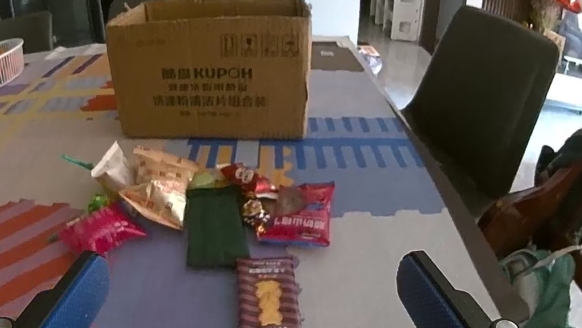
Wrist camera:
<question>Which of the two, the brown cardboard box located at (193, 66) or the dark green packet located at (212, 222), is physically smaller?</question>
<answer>dark green packet</answer>
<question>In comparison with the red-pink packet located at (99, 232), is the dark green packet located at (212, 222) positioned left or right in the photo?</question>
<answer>right</answer>
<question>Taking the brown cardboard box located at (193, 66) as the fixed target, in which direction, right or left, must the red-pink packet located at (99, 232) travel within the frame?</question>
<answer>right</answer>
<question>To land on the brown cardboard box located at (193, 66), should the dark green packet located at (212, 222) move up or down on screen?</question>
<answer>up</answer>
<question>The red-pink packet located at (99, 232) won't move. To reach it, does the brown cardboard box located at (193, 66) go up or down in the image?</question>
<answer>down</answer>
